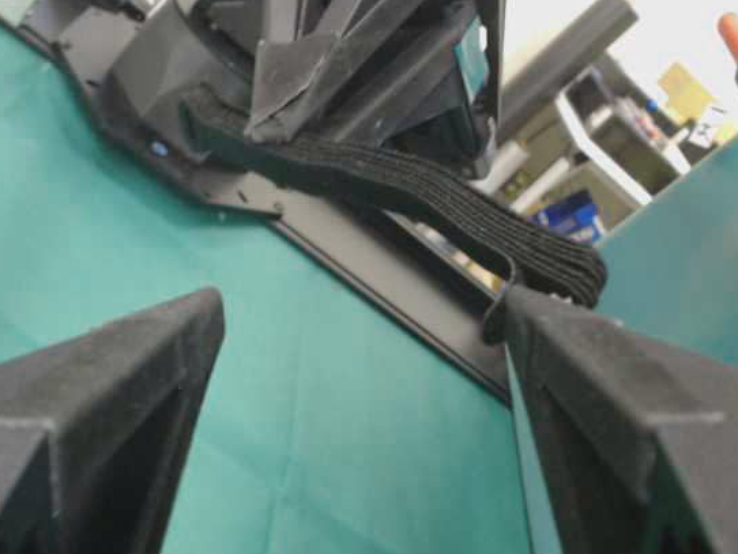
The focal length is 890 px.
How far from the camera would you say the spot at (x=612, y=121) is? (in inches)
around 92.6 inches

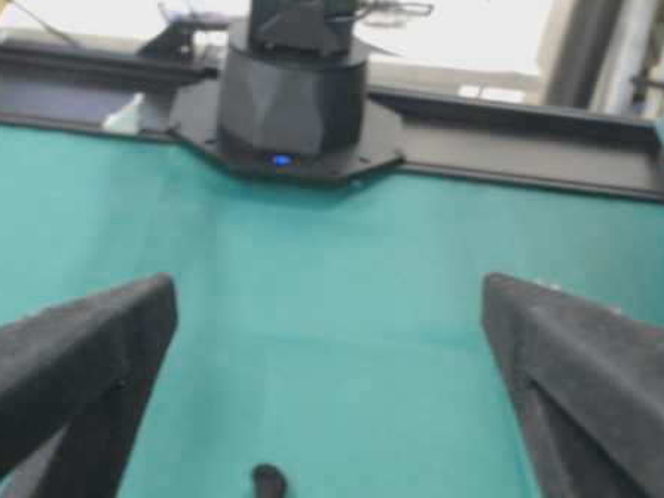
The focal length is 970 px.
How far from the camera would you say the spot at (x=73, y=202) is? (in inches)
around 27.7 inches

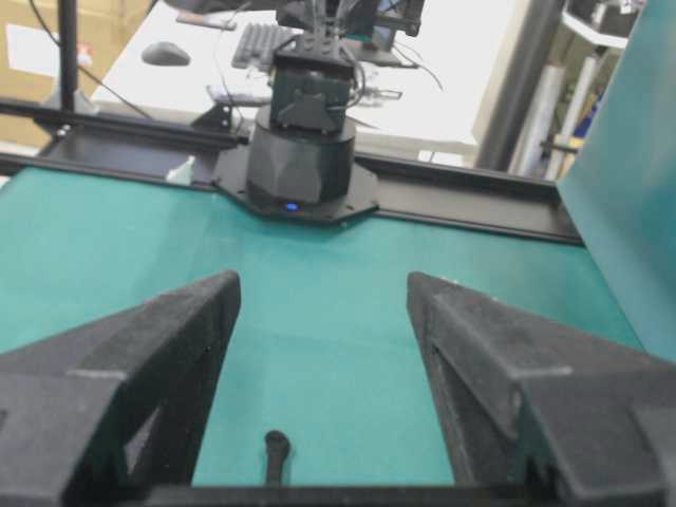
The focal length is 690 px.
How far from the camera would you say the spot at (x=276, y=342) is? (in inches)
around 23.4 inches

